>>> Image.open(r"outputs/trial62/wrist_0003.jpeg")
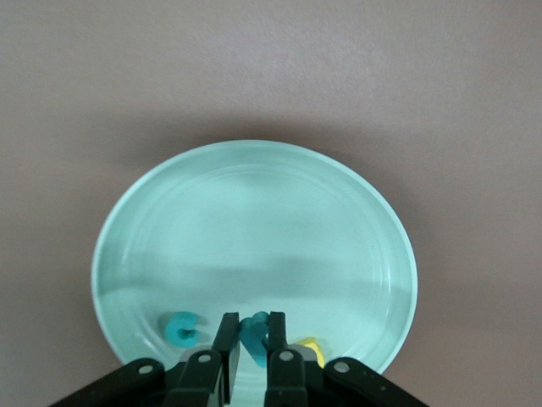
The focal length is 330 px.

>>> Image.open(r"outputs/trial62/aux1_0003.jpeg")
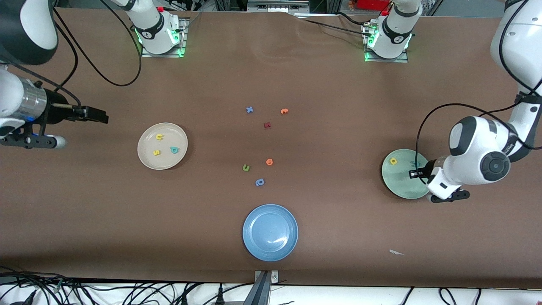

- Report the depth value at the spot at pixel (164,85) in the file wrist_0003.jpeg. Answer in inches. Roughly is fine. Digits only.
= 7
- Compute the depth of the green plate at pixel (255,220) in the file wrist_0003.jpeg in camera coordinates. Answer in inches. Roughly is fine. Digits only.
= 8
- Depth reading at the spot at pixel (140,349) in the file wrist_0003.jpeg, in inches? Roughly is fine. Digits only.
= 9
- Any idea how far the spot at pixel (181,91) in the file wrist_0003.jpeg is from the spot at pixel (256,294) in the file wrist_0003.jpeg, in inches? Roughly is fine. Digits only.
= 5
